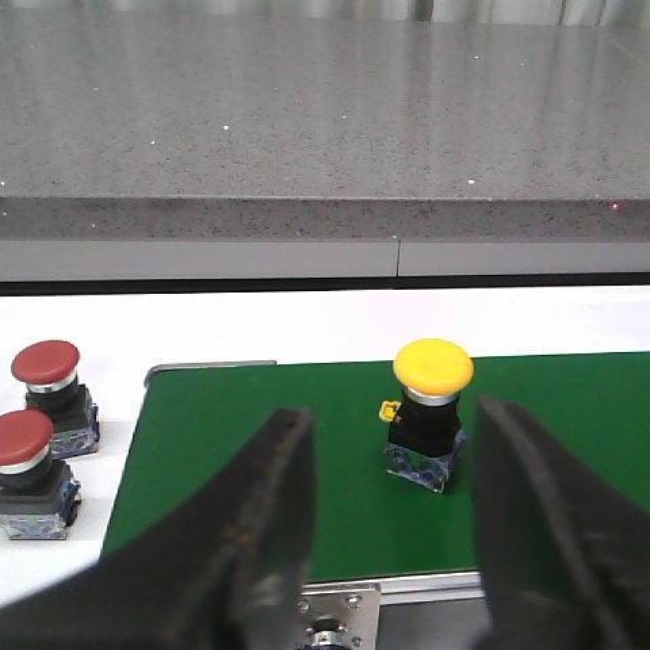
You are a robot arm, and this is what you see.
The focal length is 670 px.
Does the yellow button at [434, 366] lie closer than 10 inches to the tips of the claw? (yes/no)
Yes
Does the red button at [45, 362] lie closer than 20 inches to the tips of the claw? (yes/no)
Yes
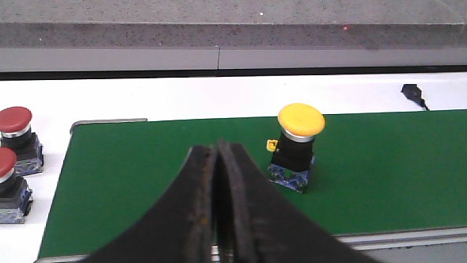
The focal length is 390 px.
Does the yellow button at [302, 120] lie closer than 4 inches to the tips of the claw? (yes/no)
No
